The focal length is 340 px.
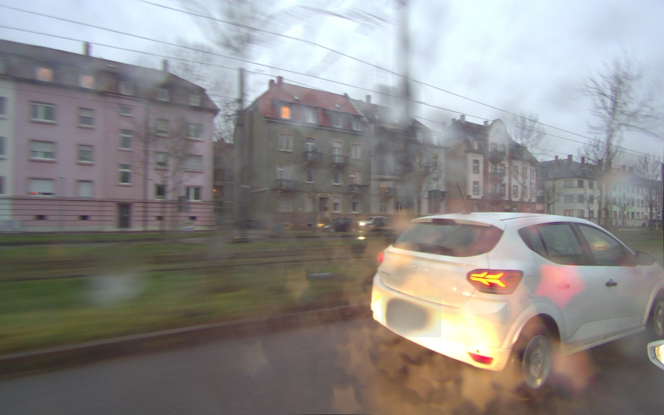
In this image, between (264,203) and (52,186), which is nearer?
(52,186)

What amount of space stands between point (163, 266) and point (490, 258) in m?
7.57

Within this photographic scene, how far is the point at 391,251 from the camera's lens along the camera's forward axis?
2.79 m

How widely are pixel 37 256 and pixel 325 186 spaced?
3397cm

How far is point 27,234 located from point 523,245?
29608 mm

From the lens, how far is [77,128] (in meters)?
30.0

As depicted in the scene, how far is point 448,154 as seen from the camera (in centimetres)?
5912

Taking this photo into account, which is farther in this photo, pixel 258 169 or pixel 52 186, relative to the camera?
pixel 258 169

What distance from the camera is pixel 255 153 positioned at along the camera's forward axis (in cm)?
4219

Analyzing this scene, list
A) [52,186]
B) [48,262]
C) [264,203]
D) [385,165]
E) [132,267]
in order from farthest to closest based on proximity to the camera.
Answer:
1. [264,203]
2. [52,186]
3. [48,262]
4. [132,267]
5. [385,165]

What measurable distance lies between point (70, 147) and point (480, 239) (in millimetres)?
36722

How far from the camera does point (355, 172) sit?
45039mm

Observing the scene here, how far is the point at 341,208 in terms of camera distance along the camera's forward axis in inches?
1719

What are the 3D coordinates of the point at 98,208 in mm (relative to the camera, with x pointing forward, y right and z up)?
(30685, -21276, 183)

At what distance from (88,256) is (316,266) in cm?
695

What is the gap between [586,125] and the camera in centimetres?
1223

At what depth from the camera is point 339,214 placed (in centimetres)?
4332

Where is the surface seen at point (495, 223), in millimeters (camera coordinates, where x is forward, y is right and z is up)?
(2877, 1359, -114)

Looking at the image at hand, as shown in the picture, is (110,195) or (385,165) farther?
(110,195)

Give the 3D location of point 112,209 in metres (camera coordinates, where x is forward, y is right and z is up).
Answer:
(31.05, -20.20, 0.05)

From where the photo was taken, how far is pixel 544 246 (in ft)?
10.1

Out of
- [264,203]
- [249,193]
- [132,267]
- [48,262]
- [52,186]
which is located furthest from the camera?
[249,193]

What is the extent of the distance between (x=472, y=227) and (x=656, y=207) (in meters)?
9.83
